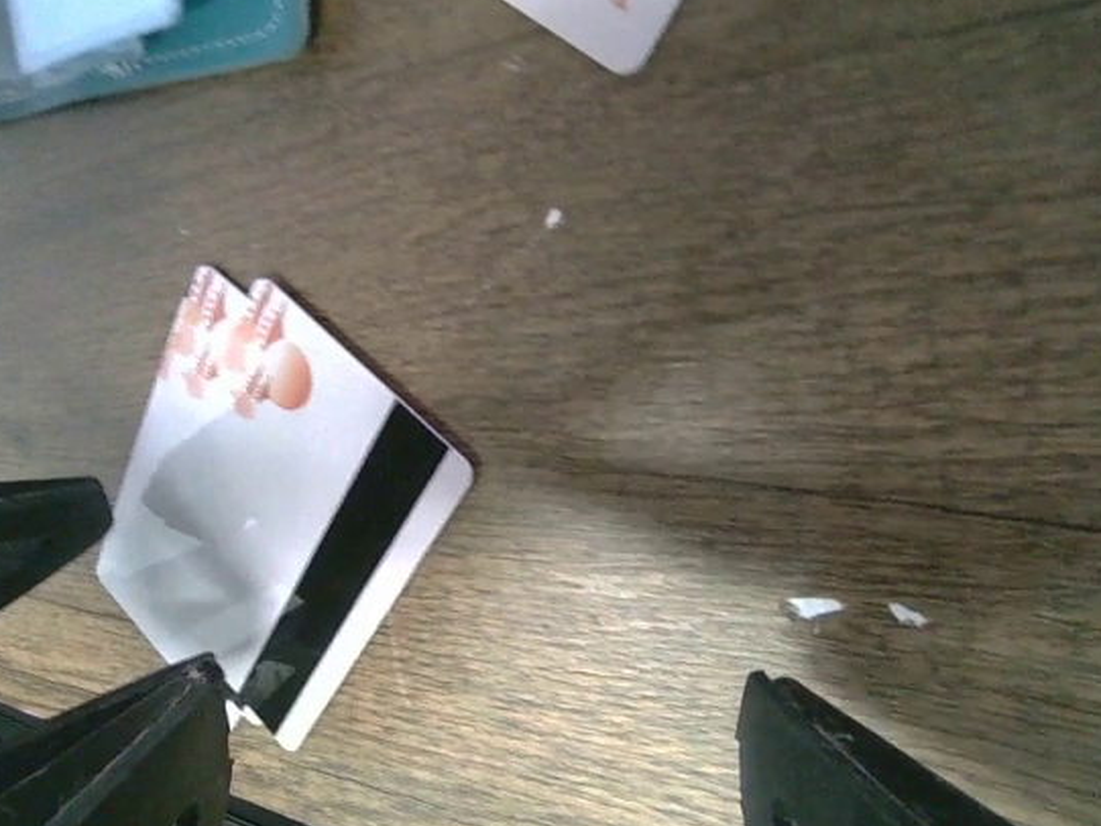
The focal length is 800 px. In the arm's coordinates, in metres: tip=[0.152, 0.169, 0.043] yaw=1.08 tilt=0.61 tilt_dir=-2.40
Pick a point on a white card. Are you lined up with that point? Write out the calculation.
White card: pixel (607, 3)
Going straight down, the gripper lands at: (600, 622)
Gap right in the image ≈ -0.001 m
Gap up in the image ≈ 0.085 m
Image right, in the arm's axes = (cos(yaw), sin(yaw)) = (cos(1.08), sin(1.08)) = (0.471, 0.882)
Image up, in the arm's axes = (-sin(yaw), cos(yaw)) = (-0.882, 0.471)
Move = gap right × image right + gap up × image up = -0.001 × (0.471, 0.882) + 0.085 × (-0.882, 0.471) = (-0.075, 0.039) m
Goal = tip + move = (0.152, 0.169) + (-0.075, 0.039) = (0.077, 0.208) m
Distance to move = √((-0.075)² + 0.039²) = 0.085 m
Lined up (within 0.02 m)? 0.085 ≥ 0.02, so no
